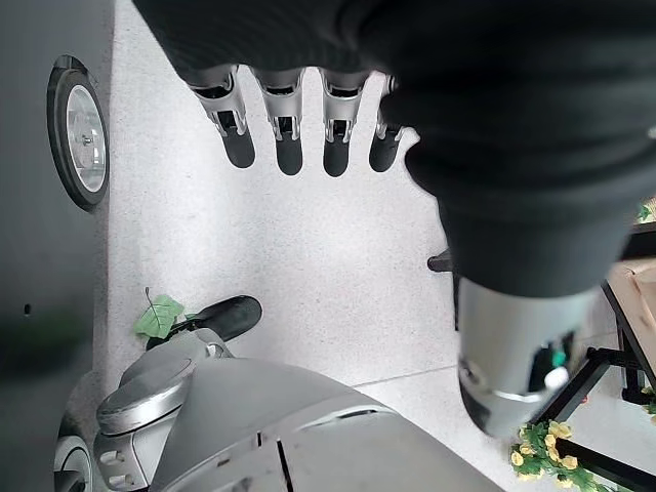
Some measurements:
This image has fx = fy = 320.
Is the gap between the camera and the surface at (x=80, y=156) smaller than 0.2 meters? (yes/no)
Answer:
no
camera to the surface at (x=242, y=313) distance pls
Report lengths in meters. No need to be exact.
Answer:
Roughly 0.54 meters.
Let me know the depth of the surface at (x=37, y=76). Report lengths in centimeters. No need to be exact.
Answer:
About 33 centimeters from the camera.
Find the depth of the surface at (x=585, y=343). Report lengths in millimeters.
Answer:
The camera is 816 millimeters from the surface at (x=585, y=343).
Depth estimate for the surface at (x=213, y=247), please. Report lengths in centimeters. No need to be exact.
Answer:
About 56 centimeters from the camera.
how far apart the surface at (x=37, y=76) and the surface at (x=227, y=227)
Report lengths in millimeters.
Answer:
They're about 301 millimeters apart.
